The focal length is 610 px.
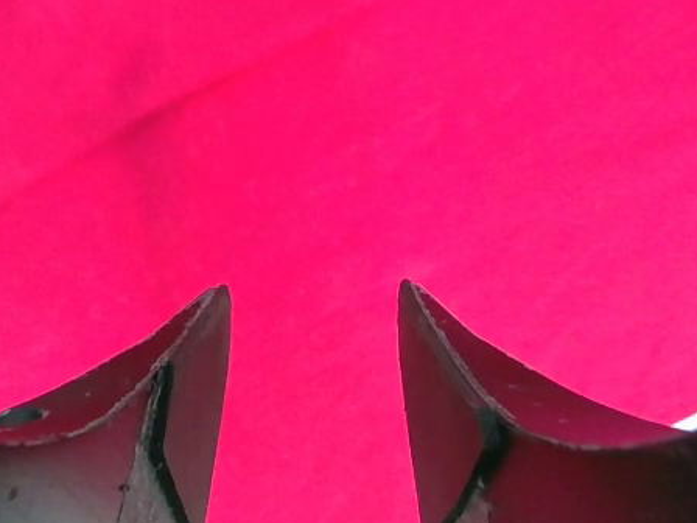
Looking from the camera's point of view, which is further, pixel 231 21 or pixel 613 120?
pixel 613 120

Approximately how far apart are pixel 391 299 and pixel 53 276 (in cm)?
13.4

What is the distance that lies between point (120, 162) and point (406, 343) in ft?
0.444

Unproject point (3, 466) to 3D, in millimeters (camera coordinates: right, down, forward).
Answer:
(-26, 15, 45)

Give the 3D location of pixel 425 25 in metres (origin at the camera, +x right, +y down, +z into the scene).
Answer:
(0.030, -0.093, 0.235)

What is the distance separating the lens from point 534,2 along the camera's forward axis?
0.806 ft

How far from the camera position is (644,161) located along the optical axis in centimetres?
28.1

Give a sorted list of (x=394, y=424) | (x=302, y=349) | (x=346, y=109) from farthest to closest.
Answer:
(x=394, y=424) → (x=302, y=349) → (x=346, y=109)

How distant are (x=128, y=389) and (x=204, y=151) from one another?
15.3cm

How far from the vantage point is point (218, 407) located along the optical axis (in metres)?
0.130

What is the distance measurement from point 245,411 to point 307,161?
0.107 metres

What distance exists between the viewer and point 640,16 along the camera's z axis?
0.261 metres

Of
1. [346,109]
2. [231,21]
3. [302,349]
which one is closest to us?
[231,21]

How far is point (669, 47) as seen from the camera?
0.881 feet

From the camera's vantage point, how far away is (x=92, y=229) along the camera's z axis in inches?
8.64

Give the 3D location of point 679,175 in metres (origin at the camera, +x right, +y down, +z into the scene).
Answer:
(0.154, -0.041, 0.288)

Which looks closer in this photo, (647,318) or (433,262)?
(433,262)

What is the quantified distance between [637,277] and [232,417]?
0.198 m

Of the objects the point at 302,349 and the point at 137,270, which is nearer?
the point at 137,270

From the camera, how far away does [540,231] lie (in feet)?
0.903

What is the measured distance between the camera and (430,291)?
0.267 m

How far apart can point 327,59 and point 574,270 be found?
0.149 metres

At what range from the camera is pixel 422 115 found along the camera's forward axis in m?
0.245
